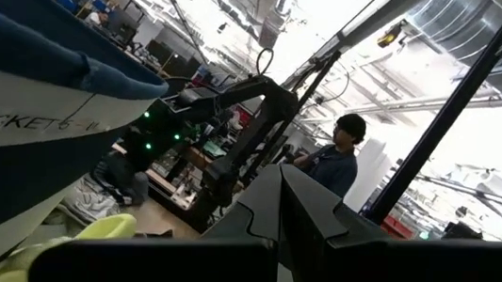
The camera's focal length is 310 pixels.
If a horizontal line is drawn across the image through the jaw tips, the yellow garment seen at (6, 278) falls below it.
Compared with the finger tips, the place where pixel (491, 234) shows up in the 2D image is lower.
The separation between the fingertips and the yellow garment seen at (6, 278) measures 25 cm.
